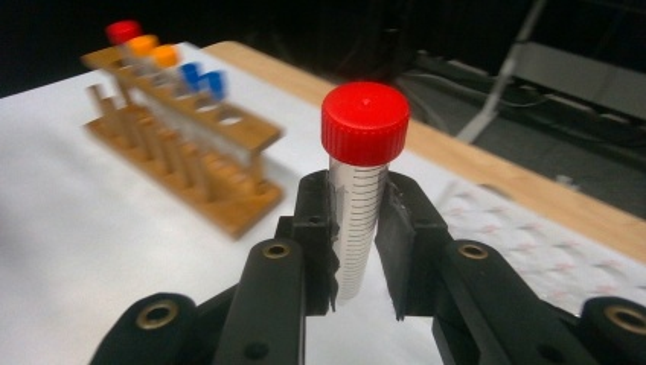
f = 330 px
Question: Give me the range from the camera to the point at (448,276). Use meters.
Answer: about 0.067 m

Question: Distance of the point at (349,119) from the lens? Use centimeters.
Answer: about 6.5 cm

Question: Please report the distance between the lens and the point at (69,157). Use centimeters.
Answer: about 35.5 cm

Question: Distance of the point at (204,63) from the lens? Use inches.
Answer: about 20.9 in

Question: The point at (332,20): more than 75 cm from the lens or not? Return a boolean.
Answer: true

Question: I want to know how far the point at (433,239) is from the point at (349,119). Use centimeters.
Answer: about 3.3 cm

